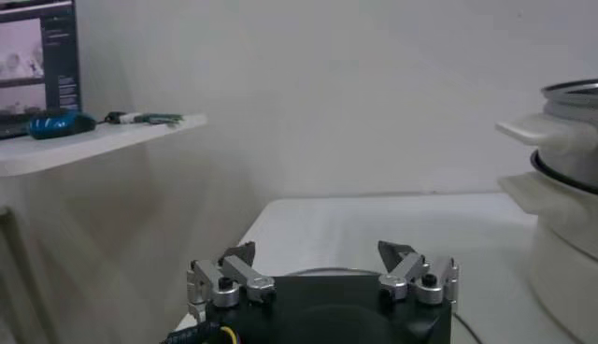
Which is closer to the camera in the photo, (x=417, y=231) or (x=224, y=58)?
(x=417, y=231)

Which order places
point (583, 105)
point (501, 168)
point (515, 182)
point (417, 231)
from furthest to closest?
point (501, 168), point (417, 231), point (515, 182), point (583, 105)

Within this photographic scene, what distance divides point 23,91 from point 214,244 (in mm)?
535

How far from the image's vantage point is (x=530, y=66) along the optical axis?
1.777 feet

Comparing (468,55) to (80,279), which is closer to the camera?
(468,55)

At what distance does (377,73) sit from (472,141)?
0.229 metres

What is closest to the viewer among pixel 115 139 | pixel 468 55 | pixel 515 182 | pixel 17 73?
pixel 515 182

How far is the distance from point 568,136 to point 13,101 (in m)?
0.934

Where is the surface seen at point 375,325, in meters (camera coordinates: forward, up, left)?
(0.130, -0.063, -0.032)

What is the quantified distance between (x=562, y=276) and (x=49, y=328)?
1.393m

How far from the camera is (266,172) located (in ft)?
2.342

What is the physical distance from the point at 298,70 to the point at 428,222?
386mm

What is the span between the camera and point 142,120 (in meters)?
0.528

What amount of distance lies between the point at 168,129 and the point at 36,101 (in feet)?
1.330

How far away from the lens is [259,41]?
0.634 metres

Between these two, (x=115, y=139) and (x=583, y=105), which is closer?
(x=583, y=105)

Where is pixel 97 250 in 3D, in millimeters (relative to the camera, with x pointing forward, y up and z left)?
(887, -214, 585)

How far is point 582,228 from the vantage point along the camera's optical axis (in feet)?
0.804

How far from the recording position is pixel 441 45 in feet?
1.852

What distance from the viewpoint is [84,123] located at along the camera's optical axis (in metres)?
0.454

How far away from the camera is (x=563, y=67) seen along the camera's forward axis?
530mm

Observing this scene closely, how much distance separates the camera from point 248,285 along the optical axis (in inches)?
6.18

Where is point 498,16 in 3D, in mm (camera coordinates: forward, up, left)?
(525, 276, -343)
